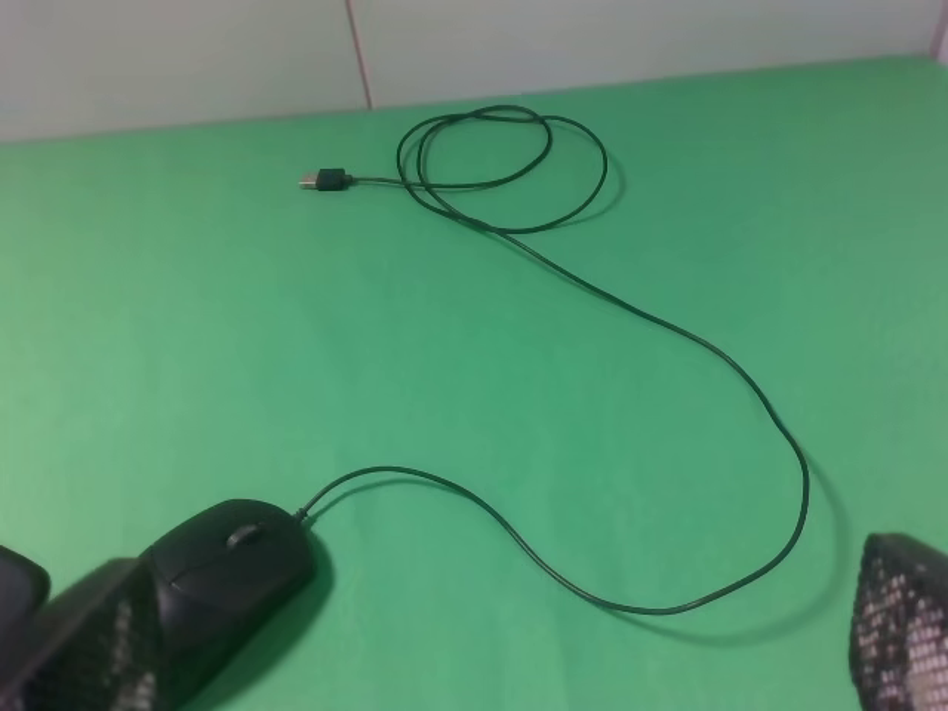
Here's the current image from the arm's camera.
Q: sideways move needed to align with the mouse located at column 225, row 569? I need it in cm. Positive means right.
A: -10.8
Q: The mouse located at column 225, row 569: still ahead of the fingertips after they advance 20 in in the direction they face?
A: No
